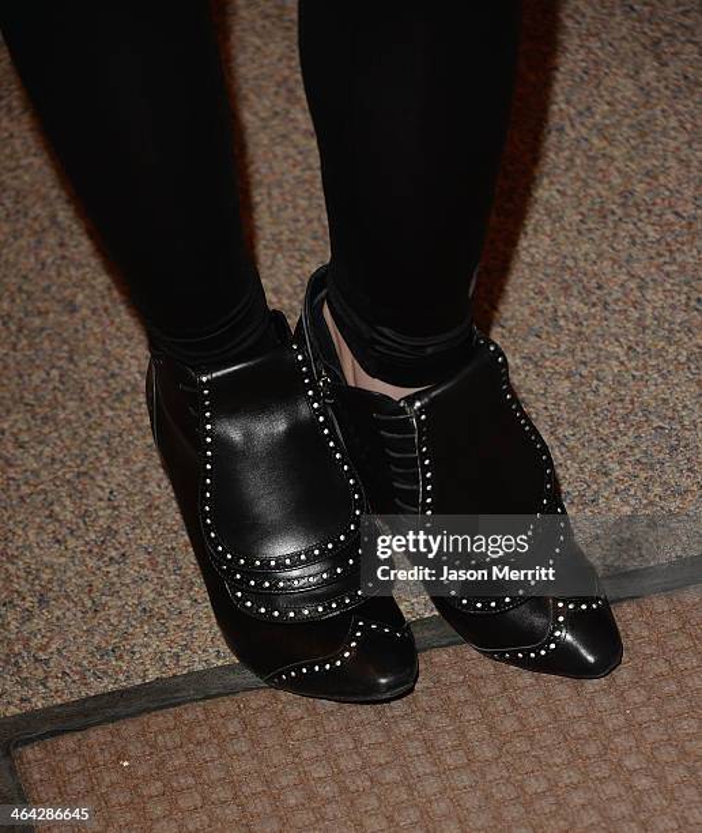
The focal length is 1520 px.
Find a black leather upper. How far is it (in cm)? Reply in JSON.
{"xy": [471, 479], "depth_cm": 73.2}
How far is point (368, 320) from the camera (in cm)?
70.9
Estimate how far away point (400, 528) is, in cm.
78.3
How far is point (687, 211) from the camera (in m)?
0.962
